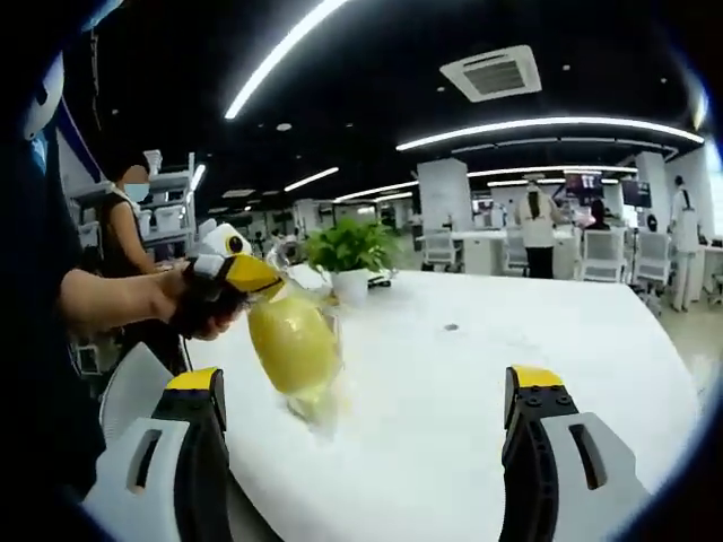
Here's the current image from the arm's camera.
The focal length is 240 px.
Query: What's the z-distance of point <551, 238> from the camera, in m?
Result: 1.971 metres.
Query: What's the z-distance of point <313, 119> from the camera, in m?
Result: 3.049 metres.
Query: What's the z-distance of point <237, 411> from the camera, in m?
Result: 0.337 metres.
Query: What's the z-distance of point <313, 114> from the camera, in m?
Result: 2.922 metres.
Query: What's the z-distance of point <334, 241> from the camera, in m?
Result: 0.853 metres.
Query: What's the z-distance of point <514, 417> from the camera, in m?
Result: 0.065 metres.
